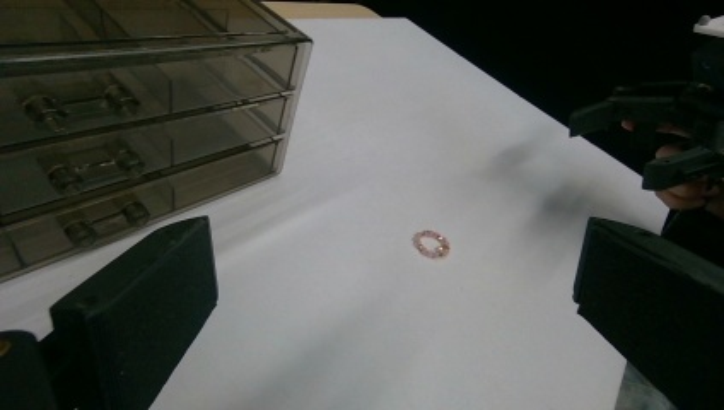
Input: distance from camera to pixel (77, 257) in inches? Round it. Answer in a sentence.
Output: I'd say 7 inches.
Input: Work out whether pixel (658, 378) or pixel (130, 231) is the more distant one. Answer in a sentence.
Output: Pixel (130, 231) sits farther back.
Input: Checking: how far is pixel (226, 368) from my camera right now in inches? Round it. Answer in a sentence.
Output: It's 7 inches away.
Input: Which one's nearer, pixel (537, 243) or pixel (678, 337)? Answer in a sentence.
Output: Pixel (678, 337) is in front.
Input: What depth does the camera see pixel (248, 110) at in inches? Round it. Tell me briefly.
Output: Around 8 inches.
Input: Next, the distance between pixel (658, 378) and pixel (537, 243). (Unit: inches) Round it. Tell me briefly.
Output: 11 inches or so.
